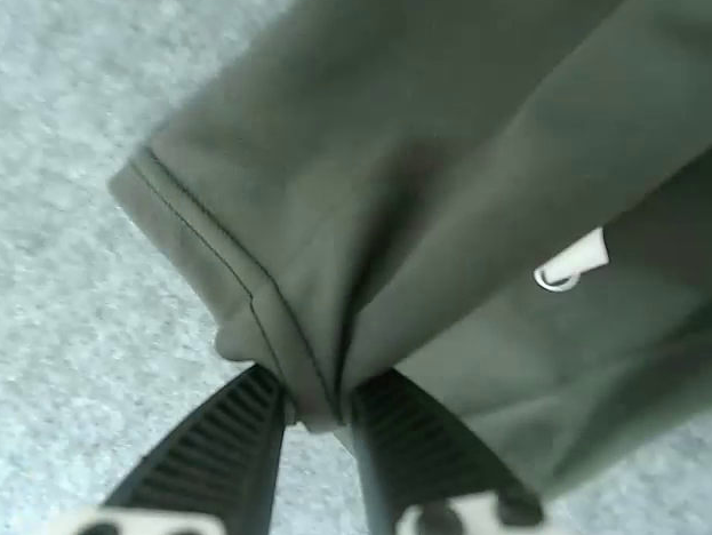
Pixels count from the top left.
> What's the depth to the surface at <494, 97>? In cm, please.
Maybe 14.7 cm.
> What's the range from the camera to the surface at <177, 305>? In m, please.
It's roughly 0.201 m from the lens.
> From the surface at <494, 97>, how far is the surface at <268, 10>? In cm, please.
They're about 7.9 cm apart.
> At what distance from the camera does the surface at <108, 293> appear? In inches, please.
Roughly 8.1 in from the viewpoint.
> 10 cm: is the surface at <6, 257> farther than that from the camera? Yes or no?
Yes
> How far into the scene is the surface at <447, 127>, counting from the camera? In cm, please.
Maybe 15.2 cm.
